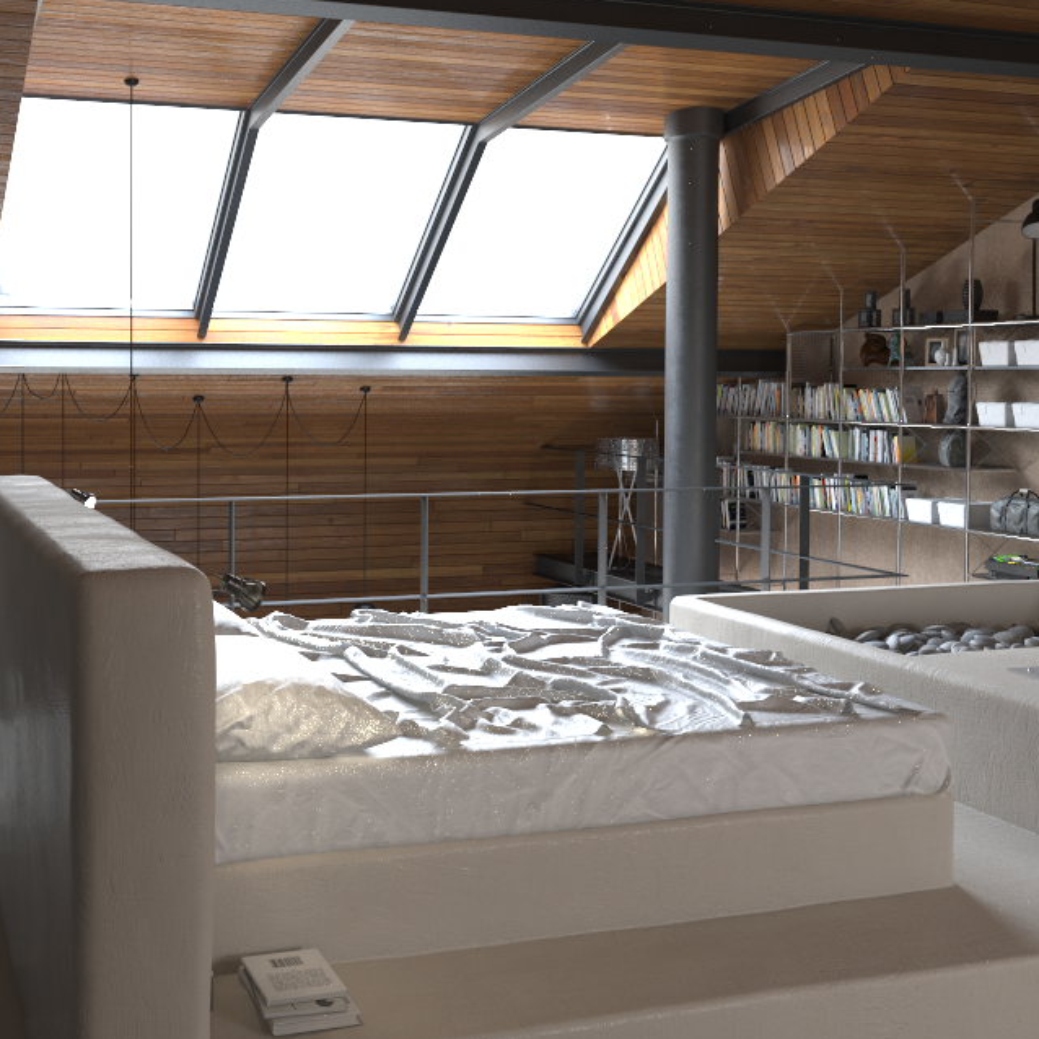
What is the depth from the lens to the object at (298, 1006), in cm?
284.7
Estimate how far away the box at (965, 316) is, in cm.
829.7
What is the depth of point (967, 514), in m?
8.217
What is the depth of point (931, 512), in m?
8.472
